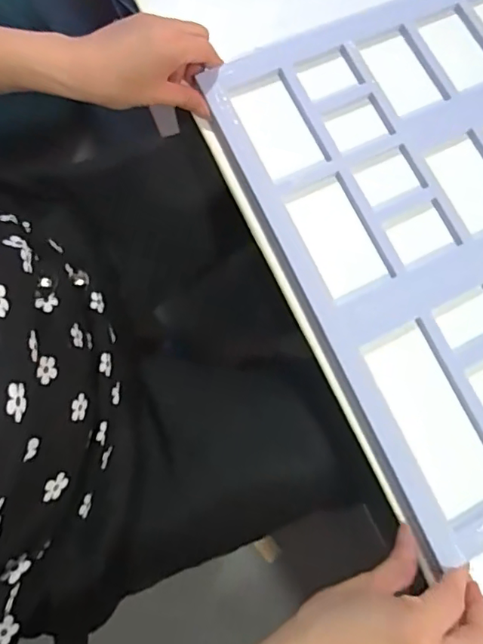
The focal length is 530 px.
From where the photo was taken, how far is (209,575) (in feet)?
3.74

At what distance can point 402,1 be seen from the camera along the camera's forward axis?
47.0cm

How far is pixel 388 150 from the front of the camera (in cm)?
44.4

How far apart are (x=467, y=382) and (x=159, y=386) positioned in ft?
0.92

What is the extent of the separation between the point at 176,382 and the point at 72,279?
0.613 ft

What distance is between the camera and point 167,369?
55.5cm

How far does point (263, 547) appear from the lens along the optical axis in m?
1.13

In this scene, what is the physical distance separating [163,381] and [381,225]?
0.847ft

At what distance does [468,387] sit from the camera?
0.42m

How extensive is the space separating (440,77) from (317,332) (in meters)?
0.26

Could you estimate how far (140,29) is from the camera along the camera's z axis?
15.35 inches

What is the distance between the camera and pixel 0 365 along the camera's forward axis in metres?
0.25

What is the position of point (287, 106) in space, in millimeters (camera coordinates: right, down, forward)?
(54, -248, 562)

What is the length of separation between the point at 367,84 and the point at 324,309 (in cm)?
20.9

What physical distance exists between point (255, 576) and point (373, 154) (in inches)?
35.76

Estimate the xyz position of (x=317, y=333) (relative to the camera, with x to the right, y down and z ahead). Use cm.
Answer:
(6.2, 0.2, 43.1)

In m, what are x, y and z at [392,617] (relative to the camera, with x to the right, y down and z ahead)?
(0.092, 0.166, 0.359)

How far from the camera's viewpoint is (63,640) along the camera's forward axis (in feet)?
1.60
